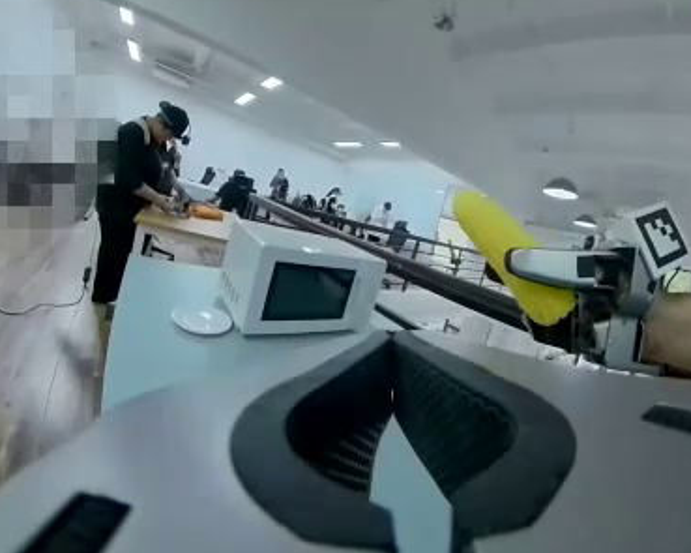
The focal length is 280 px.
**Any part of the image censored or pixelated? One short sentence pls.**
Yes, the upper left side is covered by a blocky pixelated patch.

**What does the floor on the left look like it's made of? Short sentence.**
It looks like wood or wood-effect planks.

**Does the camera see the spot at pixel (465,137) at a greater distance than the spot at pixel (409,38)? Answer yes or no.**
Yes

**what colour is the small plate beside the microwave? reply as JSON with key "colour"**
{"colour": "white"}

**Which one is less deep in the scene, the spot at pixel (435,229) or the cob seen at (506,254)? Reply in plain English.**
Should be the cob seen at (506,254).

